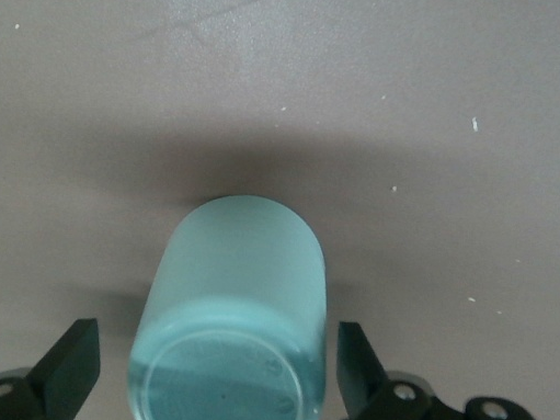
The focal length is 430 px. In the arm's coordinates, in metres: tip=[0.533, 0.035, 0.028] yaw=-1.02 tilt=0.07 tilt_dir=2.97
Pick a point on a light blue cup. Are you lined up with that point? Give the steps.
Light blue cup: at (227, 366)
Going straight down, the gripper lands at: (222, 333)
Error right in the image: about 0.007 m
Error up in the image: about 0.019 m (as if seen from straight overhead; perspective puts the point's pixel below the landing spot)
Image right, in the arm's axes = (cos(yaw), sin(yaw)) = (cos(-1.02), sin(-1.02)) = (0.523, -0.852)
Image up, in the arm's axes = (-sin(yaw), cos(yaw)) = (0.852, 0.523)
Move = error right * image right + error up * image up = 0.007 * (0.523, -0.852) + 0.019 * (0.852, 0.523) = (0.020, 0.004) m
New position = tip + move = (0.533, 0.035) + (0.020, 0.004) = (0.553, 0.039) m
Length of the move = sqrt(0.020^2 + 0.004^2) = 0.02040 m
Lined up (within 0.02 m)? 0.02040 >= 0.02, so no
